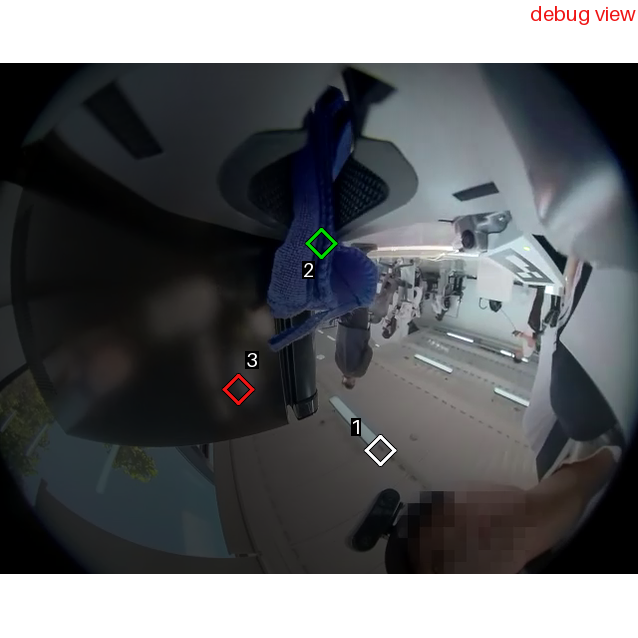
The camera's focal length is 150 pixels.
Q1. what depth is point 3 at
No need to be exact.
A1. 0.1 m

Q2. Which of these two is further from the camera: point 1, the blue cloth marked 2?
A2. Point 1

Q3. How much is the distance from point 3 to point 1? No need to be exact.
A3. 3.0 m

